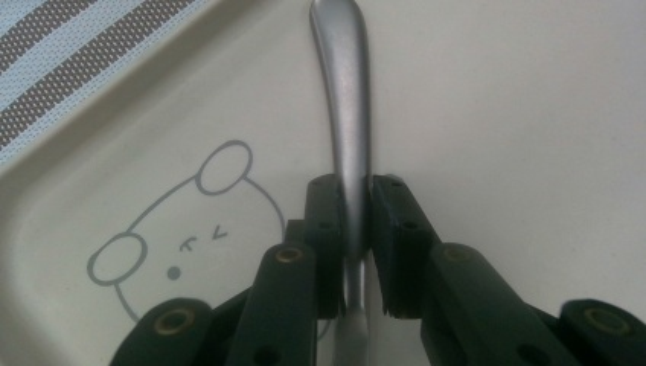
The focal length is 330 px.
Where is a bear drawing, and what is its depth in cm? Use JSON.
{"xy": [183, 235], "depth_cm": 11.3}
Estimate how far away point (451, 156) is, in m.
0.12
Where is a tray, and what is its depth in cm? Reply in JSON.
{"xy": [494, 115], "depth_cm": 11.8}
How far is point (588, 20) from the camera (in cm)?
12.1
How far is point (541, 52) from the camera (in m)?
0.12
